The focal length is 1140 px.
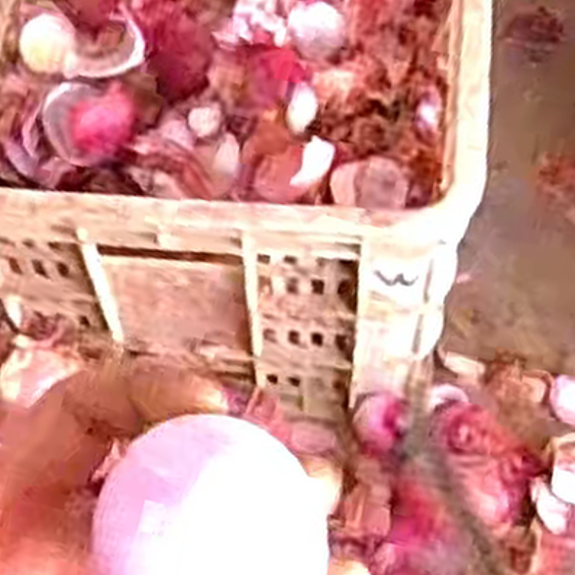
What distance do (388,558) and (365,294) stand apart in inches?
8.52

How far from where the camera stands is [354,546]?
82.4 centimetres

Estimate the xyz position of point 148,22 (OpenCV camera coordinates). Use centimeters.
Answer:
(-10.2, -19.5, 82.4)

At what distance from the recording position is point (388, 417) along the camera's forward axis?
0.856 metres

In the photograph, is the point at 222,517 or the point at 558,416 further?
the point at 558,416

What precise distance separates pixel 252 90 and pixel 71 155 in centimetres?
13.8

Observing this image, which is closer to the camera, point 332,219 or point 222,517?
point 222,517

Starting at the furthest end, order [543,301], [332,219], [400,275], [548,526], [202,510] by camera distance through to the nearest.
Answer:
[543,301] → [548,526] → [400,275] → [332,219] → [202,510]

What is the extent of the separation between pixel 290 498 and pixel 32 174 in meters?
0.609

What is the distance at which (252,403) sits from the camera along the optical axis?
84.5 cm

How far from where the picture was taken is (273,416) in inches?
33.67

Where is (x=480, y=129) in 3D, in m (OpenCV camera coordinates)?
(0.109, -0.090, 0.652)

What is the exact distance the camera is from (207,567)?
25.6 centimetres

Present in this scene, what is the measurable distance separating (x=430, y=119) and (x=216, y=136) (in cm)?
14.7

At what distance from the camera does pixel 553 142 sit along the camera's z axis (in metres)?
0.999

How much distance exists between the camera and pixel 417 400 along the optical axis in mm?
871

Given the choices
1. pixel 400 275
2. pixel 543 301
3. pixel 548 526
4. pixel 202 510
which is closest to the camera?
pixel 202 510

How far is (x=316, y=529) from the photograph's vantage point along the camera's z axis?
27.1 centimetres

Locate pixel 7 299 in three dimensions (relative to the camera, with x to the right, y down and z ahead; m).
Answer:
(-0.190, 0.008, 0.768)

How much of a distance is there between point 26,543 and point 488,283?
28.27 inches

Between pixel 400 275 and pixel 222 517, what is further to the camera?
pixel 400 275

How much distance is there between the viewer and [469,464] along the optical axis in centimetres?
84.5

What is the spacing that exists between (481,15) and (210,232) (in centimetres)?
21.7
